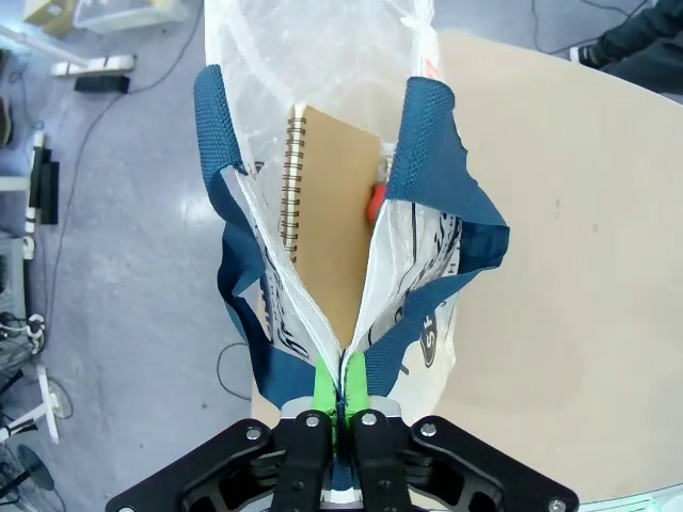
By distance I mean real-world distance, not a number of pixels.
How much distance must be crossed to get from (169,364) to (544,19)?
6.315 ft

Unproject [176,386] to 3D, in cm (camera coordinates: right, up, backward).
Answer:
(-64.6, -49.2, -137.3)

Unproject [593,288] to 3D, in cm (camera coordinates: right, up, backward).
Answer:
(29.5, -3.1, -38.4)

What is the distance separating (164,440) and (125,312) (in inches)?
22.90

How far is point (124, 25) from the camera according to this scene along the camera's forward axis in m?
1.182

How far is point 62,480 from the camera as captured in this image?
5.343 ft

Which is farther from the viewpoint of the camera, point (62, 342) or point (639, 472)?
point (62, 342)

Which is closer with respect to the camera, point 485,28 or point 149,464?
point 485,28

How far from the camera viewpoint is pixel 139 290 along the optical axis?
133.9 centimetres

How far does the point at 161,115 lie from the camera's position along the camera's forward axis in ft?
4.059

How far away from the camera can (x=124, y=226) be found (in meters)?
1.313

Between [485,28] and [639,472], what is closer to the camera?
[639,472]

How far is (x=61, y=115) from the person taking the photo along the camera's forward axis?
1294 millimetres

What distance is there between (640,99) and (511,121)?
190 mm

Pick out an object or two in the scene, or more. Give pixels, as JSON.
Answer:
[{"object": "brown spiral-bound notebook", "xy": [330, 203]}, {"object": "blue straps", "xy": [424, 138]}]

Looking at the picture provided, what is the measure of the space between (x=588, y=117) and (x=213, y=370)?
1.359m

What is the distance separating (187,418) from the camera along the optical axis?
54.66 inches

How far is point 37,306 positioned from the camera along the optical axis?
56.64 inches
